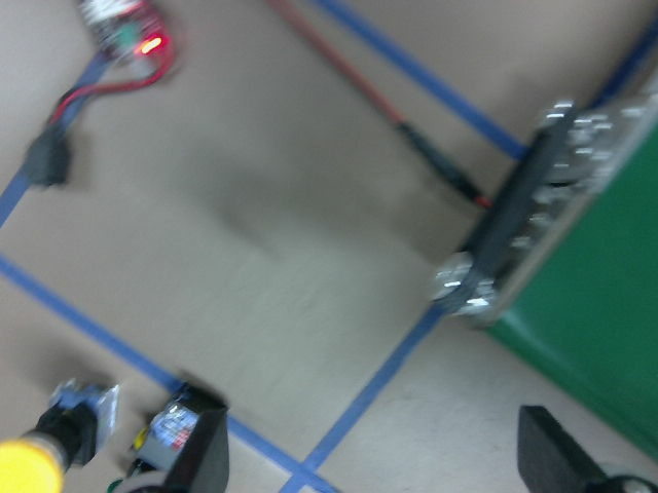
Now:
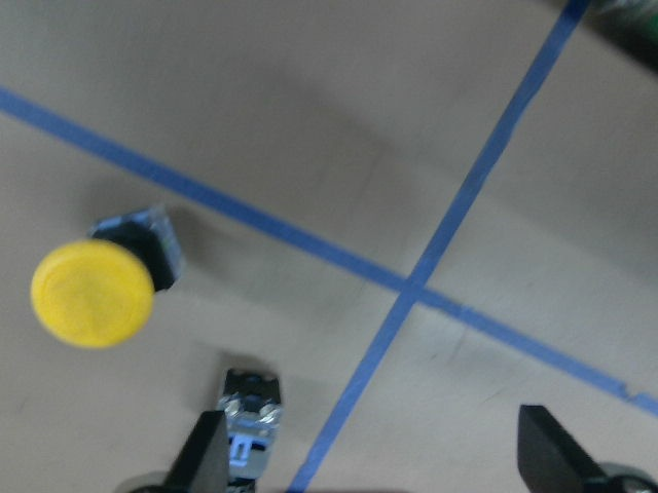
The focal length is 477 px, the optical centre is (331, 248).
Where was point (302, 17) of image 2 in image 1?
[242, 254]
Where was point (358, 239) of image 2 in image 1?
[263, 424]
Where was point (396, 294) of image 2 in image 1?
[290, 474]
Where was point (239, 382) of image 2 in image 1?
out of view
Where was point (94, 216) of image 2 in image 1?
[58, 373]
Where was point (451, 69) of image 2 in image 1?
[355, 306]
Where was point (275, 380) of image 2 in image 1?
out of view
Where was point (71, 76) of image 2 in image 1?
[63, 271]
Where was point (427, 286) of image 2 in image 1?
[317, 472]
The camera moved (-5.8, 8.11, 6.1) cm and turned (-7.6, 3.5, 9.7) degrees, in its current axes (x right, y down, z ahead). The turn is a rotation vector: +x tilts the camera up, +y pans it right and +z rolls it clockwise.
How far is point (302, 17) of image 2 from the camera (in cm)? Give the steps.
Same point in image 1: (242, 254)
Lens distortion: small
With the camera's turn undone = (242, 254) rotated by (7.6, -3.5, -9.7) degrees = (208, 208)
Disparity in y = 208 - 17 = 191 px
Pixels from centre = 208 - 248 = -40 px
Depth = (focal length · move down - pixels from centre · move ahead) / disparity = (477 · 8.11 - (-40) · 6.1) / 191 = (3868.47 - (-244)) / 191 = 4112.47 / 191 = 21.5 cm
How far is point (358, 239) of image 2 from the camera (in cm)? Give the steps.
Same point in image 1: (263, 424)
Lens distortion: small
With the camera's turn undone = (263, 424) rotated by (7.6, -3.5, -9.7) degrees = (261, 367)
Disparity in y = 367 - 239 = 128 px
Pixels from centre = 367 - 248 = 119 px
Depth = (focal length · move down - pixels from centre · move ahead) / disparity = (477 · 8.11 - 119 · 6.1) / 128 = (3868.47 - 725.9) / 128 = 3142.57 / 128 = 24.6 cm
